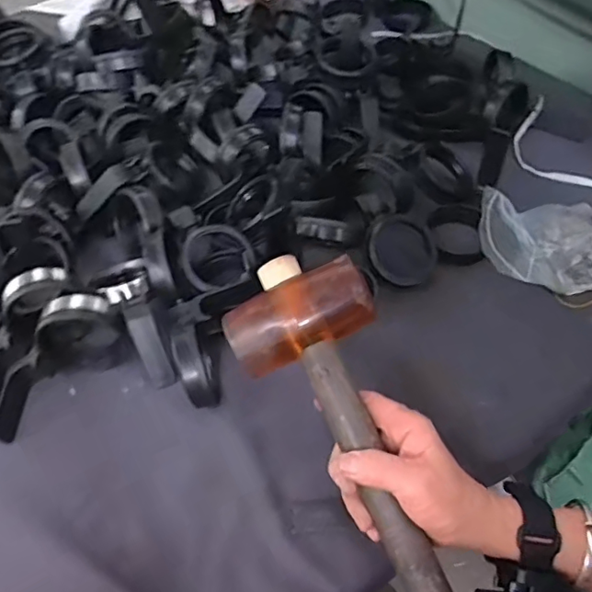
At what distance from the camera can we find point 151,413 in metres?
0.477

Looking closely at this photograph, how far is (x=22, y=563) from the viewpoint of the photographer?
402 millimetres

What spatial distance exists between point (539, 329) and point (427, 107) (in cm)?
37.0

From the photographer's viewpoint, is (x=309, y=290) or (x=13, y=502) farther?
(x=13, y=502)

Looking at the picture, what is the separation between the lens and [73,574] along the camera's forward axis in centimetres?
39.3

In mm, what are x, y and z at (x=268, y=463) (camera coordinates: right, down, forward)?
(-21, 133, 435)

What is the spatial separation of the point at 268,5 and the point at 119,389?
0.536 meters

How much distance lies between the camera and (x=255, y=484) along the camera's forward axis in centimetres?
42.3

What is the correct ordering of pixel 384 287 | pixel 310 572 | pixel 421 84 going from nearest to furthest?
pixel 310 572 < pixel 384 287 < pixel 421 84

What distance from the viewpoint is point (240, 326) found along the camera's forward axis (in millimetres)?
386

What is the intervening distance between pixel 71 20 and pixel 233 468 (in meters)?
0.656

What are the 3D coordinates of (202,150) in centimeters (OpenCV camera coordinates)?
(-9.7, -15.0, 61.5)

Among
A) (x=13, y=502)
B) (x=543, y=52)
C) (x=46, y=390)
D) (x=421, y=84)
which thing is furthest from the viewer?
(x=543, y=52)

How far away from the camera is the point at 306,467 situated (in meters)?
0.438

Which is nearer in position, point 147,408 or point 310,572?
point 310,572

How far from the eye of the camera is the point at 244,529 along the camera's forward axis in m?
0.402

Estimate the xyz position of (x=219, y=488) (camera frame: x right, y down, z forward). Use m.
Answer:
(-0.059, 0.149, 0.426)

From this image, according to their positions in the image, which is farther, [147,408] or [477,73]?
[477,73]

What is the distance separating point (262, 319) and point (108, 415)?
0.615 ft

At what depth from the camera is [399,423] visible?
37.6 centimetres

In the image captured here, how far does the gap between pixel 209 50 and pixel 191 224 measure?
0.260 meters

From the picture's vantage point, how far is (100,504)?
0.430 meters

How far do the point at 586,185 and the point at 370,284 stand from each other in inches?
11.22
